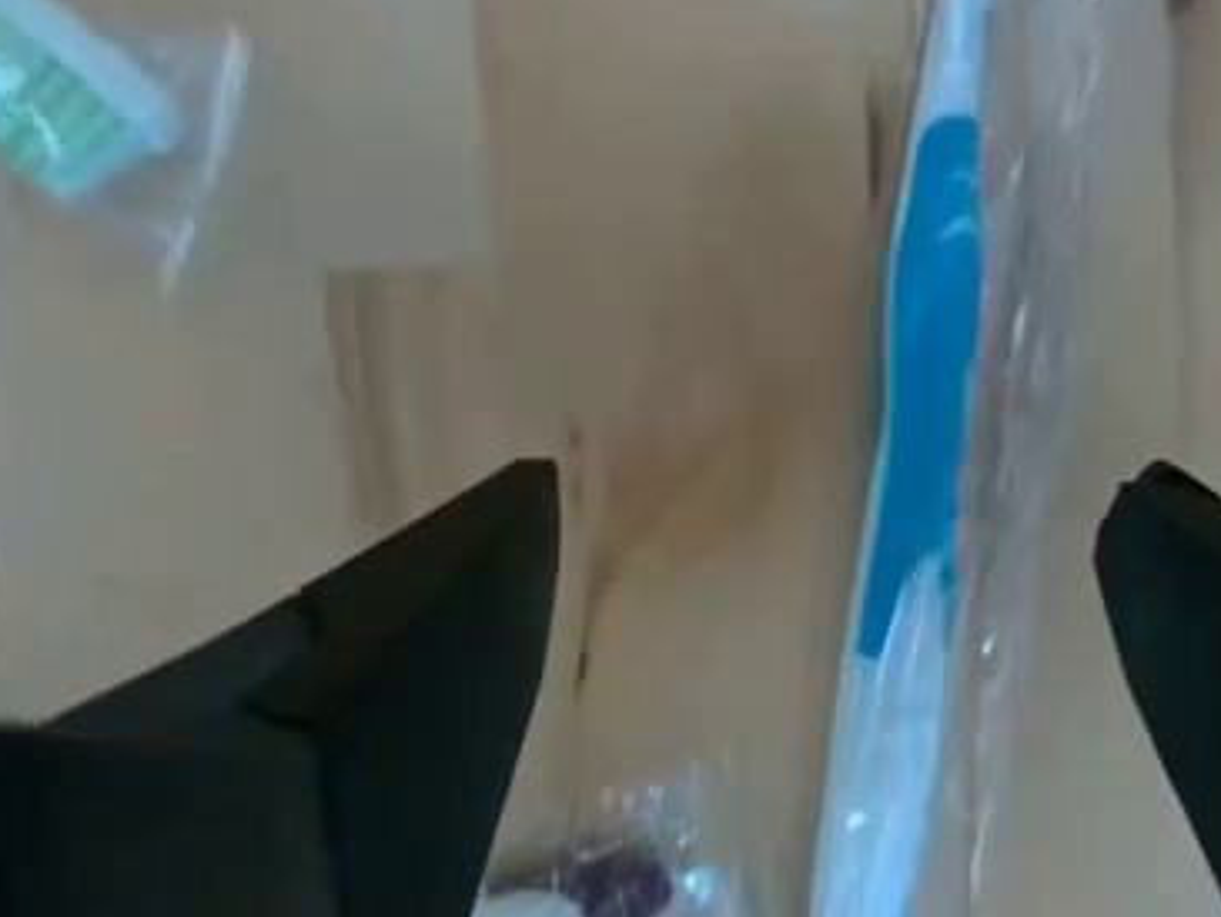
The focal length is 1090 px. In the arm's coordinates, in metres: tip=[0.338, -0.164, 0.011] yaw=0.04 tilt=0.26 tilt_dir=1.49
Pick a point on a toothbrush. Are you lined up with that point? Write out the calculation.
Toothbrush: at (858, 858)
Where the gripper would land: (812, 460)
Offset right in the image: about 0.006 m
Offset up in the image: about -0.050 m
Image right, in the arm's axes = (cos(yaw), sin(yaw)) = (cos(0.04), sin(0.04)) = (0.999, 0.040)
Image up, in the arm's axes = (-sin(yaw), cos(yaw)) = (-0.040, 0.999)
Move = offset right * image right + offset up * image up = 0.006 * (0.999, 0.040) + (-0.050) * (-0.040, 0.999) = (0.008, -0.050) m
Target = tip + move = (0.338, -0.164) + (0.008, -0.050) = (0.346, -0.214) m
Distance to move = sqrt(0.008^2 + (-0.050)^2) = 0.051 m
Lined up (within 0.02 m)? 0.051 >= 0.02, so no
